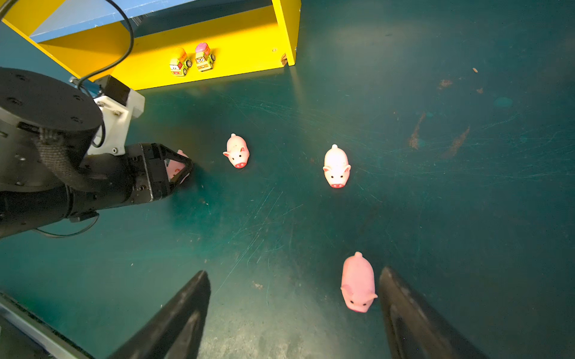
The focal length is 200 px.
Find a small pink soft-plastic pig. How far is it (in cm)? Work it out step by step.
Pixel: (358, 283)
Edge pixels: (341, 285), (374, 279)
Span in the image = √((374 - 341)² + (285 - 279)²) = 34 px
Real span ≈ 3.2 cm
Distance = focal length × real span / span in the image = 200 × 3.2 / 34 = 18.8 cm
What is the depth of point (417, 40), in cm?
35.1
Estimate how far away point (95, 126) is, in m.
0.161
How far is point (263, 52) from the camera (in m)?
0.423
